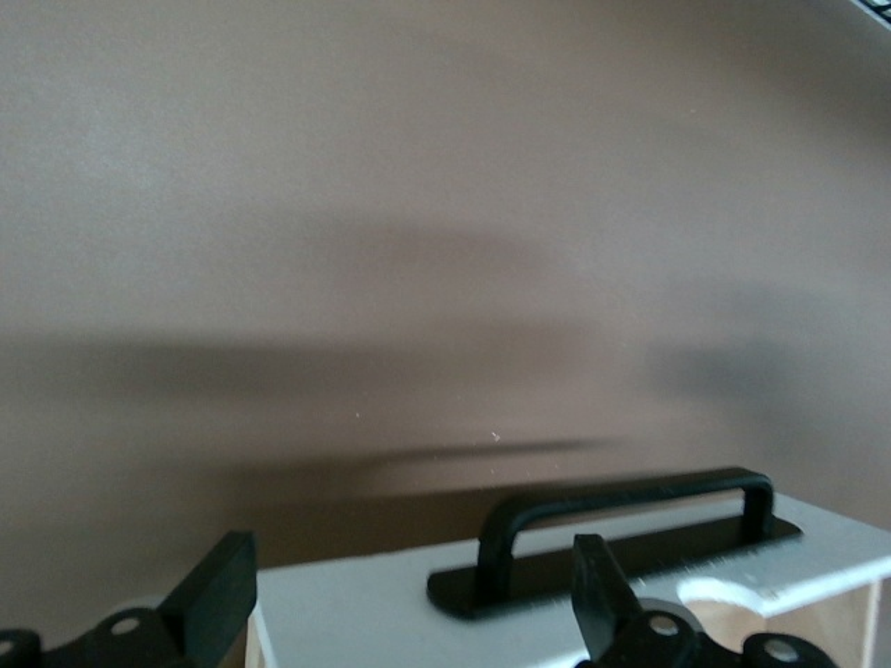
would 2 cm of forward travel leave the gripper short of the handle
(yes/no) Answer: yes
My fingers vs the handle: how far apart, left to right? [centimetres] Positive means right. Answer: 3.4
